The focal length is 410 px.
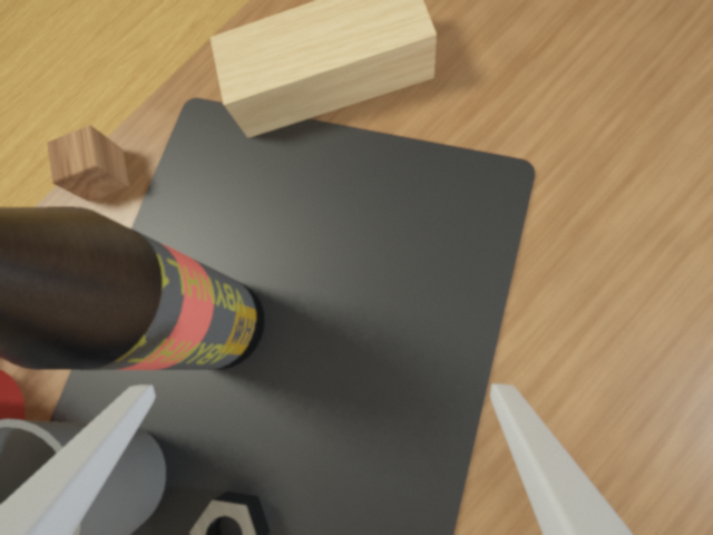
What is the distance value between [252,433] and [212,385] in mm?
37

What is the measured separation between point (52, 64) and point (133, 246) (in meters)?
1.743

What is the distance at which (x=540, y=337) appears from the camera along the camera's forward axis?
0.738 ft

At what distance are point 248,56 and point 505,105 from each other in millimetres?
162

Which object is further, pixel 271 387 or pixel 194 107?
pixel 194 107

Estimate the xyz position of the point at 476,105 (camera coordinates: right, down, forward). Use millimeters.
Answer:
(77, -104, 264)

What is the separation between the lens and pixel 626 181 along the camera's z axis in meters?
0.238

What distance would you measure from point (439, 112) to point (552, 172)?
7.9 centimetres

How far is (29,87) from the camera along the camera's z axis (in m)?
1.403

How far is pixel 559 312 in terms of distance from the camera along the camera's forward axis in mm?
226

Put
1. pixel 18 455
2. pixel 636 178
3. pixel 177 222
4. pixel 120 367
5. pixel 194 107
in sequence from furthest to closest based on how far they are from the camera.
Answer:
pixel 194 107 → pixel 177 222 → pixel 636 178 → pixel 18 455 → pixel 120 367

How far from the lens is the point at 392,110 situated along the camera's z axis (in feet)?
0.890

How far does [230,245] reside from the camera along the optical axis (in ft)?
0.863

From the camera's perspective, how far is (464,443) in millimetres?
216

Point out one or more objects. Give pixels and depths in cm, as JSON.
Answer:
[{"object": "nut", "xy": [236, 508], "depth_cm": 20.9}, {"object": "block", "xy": [322, 59], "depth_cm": 24.3}, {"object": "cup", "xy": [118, 494], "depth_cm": 18.7}, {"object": "bottle", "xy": [114, 298], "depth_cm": 12.7}]

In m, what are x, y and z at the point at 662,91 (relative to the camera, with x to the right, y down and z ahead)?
(0.184, -0.106, 0.248)

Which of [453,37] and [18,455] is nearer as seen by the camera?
[18,455]

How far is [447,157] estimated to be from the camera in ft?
0.840
